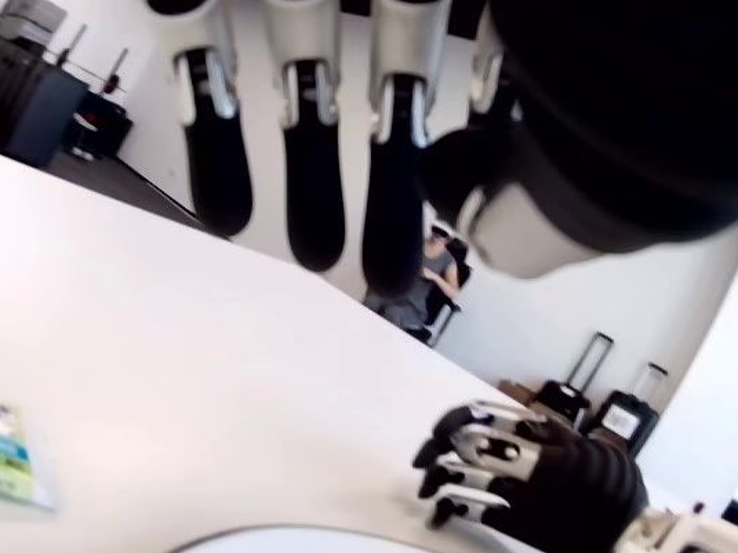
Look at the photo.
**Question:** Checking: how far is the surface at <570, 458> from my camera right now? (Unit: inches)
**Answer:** 8.8

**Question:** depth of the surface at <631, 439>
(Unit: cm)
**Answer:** 337.8

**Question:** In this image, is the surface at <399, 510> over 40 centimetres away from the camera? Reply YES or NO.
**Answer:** NO.

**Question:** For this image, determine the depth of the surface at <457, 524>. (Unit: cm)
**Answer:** 27.7

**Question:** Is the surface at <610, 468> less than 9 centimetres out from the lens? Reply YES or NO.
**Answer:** NO.

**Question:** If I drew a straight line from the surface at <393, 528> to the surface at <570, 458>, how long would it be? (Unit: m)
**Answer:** 0.086

